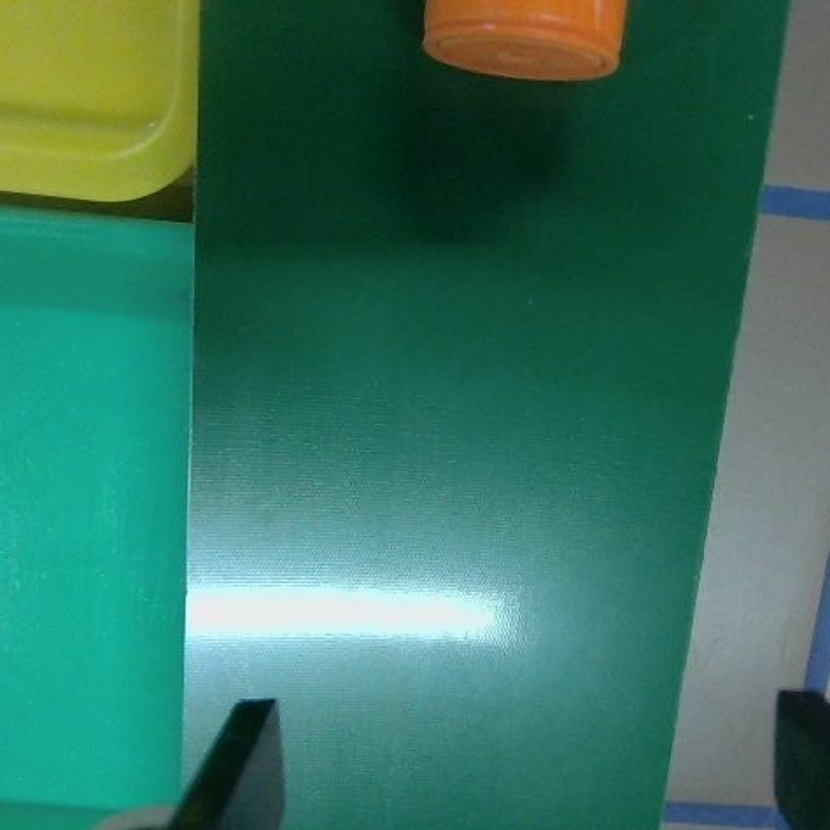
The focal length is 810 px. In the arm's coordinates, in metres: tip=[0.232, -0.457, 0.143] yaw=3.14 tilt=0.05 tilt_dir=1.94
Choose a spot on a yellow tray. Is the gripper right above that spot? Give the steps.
Yellow tray: at (44, 97)
Going straight down, the gripper lands at: (498, 576)
Error right in the picture ≈ -0.145 m
Error up in the picture ≈ 0.150 m
Picture right, in the arm's axes = (cos(yaw), sin(yaw)) = (cos(3.14), sin(3.14)) = (-1.000, 0.002)
Picture up, in the arm's axes = (-sin(yaw), cos(yaw)) = (-0.002, -1.000)
Move = error right × picture right + error up × picture up = -0.145 × (-1.000, 0.002) + 0.150 × (-0.002, -1.000) = (0.145, -0.150) m
New position = tip + move = (0.232, -0.457) + (0.145, -0.150) = (0.377, -0.607) m
Distance to move = √(0.145² + (-0.150)²) = 0.209 m
Lined up (within 0.02 m)? 0.209 ≥ 0.02, so no
